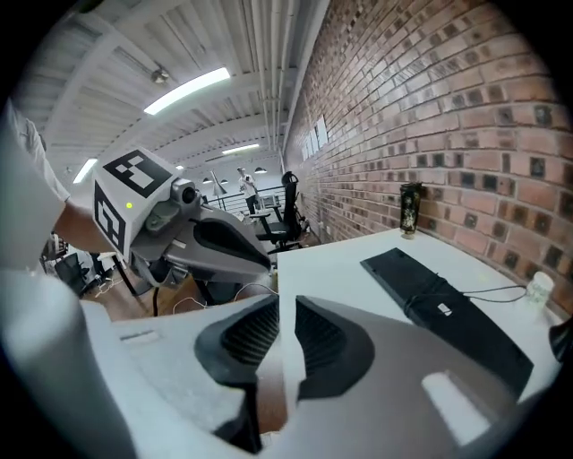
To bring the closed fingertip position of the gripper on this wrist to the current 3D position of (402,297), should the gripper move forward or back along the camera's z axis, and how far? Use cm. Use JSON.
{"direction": "forward", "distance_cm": 9.0}

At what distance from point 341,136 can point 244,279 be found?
46.79 inches

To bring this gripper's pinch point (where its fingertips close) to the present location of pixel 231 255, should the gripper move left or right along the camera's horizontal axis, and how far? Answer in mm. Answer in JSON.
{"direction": "left", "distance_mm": 48}

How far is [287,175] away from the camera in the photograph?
149.2 centimetres

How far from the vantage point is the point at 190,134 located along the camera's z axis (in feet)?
9.473

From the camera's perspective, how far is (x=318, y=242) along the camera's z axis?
2.194 metres

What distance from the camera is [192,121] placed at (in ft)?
7.844

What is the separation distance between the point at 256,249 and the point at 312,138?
6.251 ft

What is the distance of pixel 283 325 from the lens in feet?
0.734

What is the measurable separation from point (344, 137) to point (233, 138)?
4.144 meters

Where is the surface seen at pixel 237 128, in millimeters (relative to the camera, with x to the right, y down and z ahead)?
(-1300, -2603, 2994)

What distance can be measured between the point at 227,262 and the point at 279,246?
6.199 ft

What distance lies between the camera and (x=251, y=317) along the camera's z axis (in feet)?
0.245

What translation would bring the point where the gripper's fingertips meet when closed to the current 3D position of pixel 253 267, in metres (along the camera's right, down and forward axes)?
(-0.027, -0.012, 0.026)

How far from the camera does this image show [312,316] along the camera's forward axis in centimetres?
8.5

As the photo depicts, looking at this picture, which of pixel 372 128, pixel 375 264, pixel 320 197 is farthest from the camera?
pixel 320 197

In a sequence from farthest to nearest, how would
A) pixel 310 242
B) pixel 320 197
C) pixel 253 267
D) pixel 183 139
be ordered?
pixel 183 139, pixel 310 242, pixel 320 197, pixel 253 267

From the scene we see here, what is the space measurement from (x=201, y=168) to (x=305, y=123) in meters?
4.251

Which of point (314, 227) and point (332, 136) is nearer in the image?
point (332, 136)

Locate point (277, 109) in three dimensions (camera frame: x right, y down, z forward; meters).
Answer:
(-0.185, -2.410, 2.261)

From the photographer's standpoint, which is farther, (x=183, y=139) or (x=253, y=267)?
(x=183, y=139)

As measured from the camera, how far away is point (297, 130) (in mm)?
2216

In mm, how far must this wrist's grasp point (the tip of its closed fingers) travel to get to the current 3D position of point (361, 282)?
272

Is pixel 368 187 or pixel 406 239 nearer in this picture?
pixel 406 239

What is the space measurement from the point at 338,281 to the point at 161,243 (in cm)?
34.4

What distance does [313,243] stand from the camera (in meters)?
2.201

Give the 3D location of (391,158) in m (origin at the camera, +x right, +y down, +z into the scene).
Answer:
(0.507, -0.334, 0.516)
